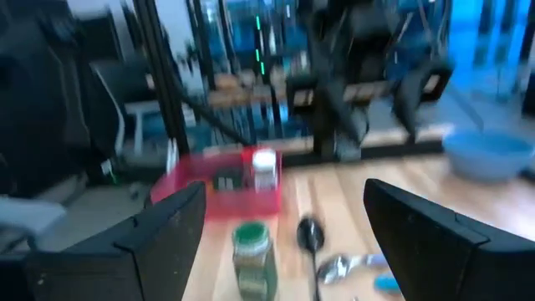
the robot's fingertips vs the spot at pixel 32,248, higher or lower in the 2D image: Higher.
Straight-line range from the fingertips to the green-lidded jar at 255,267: 244 mm.
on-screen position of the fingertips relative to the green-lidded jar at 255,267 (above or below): Above.
